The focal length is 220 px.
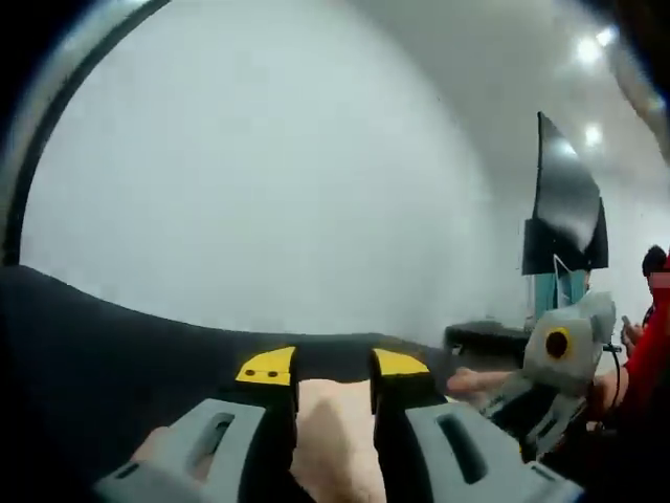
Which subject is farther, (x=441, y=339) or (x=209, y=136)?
(x=441, y=339)

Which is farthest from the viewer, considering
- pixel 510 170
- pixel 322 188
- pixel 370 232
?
pixel 510 170

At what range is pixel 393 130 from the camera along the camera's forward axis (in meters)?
0.80

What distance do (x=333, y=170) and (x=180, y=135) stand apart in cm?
43.9

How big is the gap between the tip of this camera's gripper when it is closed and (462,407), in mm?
85

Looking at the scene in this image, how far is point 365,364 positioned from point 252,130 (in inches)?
23.65

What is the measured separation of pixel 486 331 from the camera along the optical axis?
105.2 cm

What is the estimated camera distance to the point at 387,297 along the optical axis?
80.3cm

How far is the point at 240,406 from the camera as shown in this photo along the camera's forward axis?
5.5 cm

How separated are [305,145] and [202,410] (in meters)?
0.63

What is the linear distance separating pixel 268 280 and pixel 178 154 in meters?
0.37

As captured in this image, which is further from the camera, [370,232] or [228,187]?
[370,232]

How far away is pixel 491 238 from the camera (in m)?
1.67

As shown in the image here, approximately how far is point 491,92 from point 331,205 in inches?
55.87

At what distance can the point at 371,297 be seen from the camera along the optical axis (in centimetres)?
74.5

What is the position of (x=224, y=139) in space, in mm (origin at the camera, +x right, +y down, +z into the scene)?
(-270, -265, 424)

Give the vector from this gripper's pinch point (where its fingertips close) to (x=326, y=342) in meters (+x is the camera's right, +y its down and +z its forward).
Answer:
(-0.030, 0.177, 0.405)

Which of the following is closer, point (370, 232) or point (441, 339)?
point (370, 232)

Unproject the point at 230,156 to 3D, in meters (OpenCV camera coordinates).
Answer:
(-0.253, -0.223, 0.439)

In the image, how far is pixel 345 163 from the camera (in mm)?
658

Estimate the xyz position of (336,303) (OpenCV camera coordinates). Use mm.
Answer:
(-7, 153, 654)

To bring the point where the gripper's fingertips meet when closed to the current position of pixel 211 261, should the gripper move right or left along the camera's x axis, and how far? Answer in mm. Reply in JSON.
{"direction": "left", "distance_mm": 275}

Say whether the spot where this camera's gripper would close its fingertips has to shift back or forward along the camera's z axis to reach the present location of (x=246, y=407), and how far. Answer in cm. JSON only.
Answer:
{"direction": "back", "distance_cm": 7.0}

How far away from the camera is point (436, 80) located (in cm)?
105.0

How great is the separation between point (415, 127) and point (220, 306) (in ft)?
3.53

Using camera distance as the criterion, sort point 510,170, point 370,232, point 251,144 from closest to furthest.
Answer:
point 251,144 < point 370,232 < point 510,170

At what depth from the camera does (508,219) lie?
1620 millimetres
